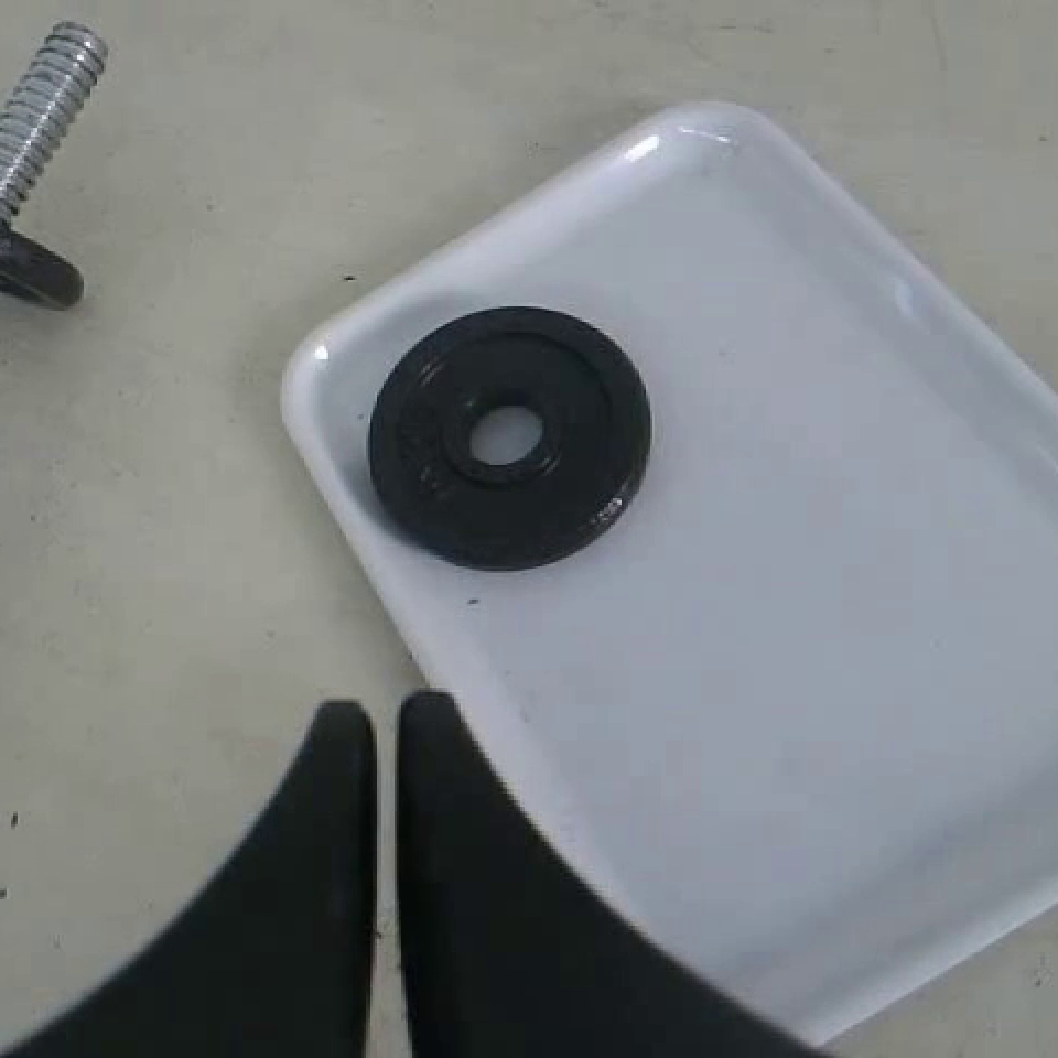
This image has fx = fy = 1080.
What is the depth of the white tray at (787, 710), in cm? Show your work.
True size ≈ 26.4 cm
Opposite edges: (532, 195), (998, 936)
Size in pixels = √((998 - 532)² + (936 - 195)²) = 875 px
Distance from the camera = focal length × true size / size in pixels = 1080 × 26.4 / 875 = 32.6 cm
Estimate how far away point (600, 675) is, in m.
0.324
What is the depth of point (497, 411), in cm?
36.6
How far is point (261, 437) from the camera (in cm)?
39.2
